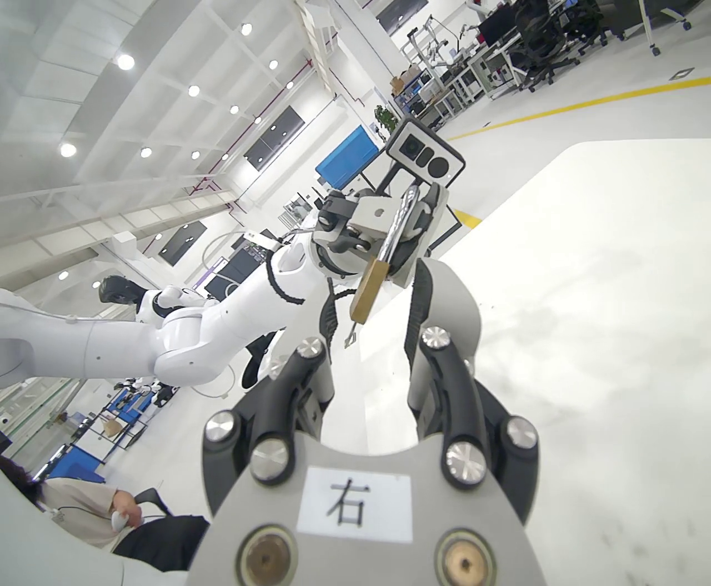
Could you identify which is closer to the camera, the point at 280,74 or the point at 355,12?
the point at 355,12

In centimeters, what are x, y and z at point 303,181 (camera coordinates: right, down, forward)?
(-138.9, -233.7, 624.2)

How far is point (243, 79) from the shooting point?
4.833 m

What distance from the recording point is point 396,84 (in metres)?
5.022

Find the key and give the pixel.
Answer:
[351, 337]

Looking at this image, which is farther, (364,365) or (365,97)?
(365,97)

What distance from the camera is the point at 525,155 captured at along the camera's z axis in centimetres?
237.3

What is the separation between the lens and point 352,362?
181.0cm

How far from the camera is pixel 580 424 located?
0.678ft

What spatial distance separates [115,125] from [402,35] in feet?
19.448

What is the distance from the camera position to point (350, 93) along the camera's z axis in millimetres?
5961

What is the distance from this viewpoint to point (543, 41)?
10.853 feet

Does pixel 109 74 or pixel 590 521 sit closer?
pixel 590 521

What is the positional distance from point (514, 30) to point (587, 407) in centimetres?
535.3

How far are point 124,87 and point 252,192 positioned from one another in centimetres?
313.6

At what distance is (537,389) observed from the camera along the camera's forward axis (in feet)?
0.829

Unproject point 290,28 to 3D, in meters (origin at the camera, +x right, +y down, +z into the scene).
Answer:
(-1.381, -4.731, 4.676)

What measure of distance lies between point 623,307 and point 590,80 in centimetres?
367.3
